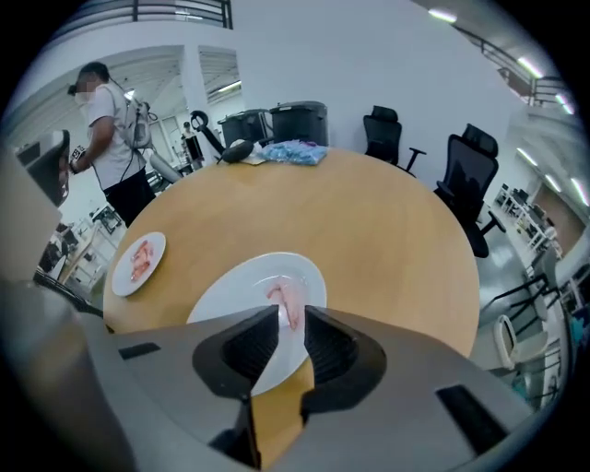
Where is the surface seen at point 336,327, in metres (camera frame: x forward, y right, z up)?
(0.070, 0.026, -0.051)

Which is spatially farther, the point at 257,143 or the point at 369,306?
the point at 257,143

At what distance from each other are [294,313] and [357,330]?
80mm

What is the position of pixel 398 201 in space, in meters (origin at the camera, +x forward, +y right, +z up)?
(0.277, 0.254, 0.087)

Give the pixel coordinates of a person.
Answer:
[111,128]

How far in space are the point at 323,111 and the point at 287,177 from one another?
1406 millimetres

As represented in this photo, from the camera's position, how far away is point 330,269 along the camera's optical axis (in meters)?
0.172

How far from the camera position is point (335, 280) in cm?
16.1

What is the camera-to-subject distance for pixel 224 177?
0.427 metres

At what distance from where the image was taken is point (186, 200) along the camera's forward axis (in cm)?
34.0

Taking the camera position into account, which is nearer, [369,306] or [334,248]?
[369,306]

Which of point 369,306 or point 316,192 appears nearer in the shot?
point 369,306

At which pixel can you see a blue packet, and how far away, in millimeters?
(295, 153), 444 millimeters

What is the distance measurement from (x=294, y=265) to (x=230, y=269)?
9.0 cm

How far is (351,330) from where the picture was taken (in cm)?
6.5

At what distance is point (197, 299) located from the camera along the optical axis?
0.494 feet

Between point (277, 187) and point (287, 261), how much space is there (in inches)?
9.04

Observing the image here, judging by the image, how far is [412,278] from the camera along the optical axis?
5.90 inches

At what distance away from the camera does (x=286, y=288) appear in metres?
0.152
